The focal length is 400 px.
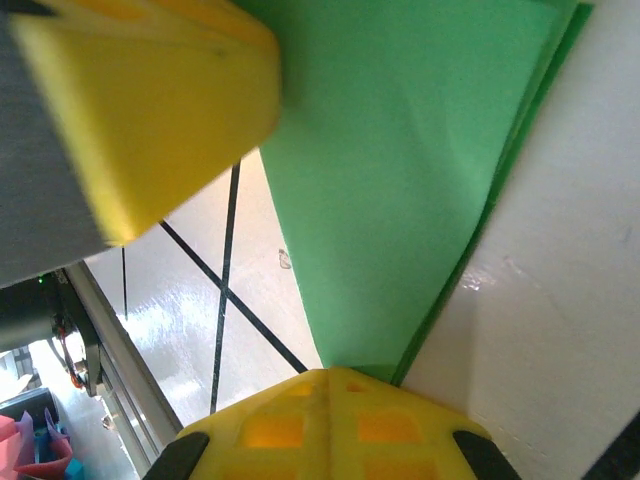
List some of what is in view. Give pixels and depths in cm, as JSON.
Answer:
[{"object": "paper", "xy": [400, 150], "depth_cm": 6.8}]

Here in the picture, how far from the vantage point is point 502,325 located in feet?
0.204

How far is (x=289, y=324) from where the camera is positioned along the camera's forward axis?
0.107m

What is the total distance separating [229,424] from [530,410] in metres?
0.049

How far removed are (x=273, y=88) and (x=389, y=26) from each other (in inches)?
0.94

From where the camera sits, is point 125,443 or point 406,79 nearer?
point 406,79

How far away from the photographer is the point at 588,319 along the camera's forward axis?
0.053 metres

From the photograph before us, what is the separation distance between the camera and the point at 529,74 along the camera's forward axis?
2.03 inches

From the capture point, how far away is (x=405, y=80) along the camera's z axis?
65 millimetres

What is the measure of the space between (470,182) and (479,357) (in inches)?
1.16

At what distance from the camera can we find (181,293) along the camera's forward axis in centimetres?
15.9

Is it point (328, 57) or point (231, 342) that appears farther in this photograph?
point (231, 342)

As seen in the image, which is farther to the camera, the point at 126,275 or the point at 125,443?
the point at 125,443

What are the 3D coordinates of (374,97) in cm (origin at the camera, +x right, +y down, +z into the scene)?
(1.0, -2.6, 7.0)

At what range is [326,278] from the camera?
9.0 cm

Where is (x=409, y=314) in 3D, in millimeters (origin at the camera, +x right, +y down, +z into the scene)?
(17, 13, 75)

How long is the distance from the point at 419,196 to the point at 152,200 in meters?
0.044

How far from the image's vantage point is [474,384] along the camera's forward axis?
6.8cm
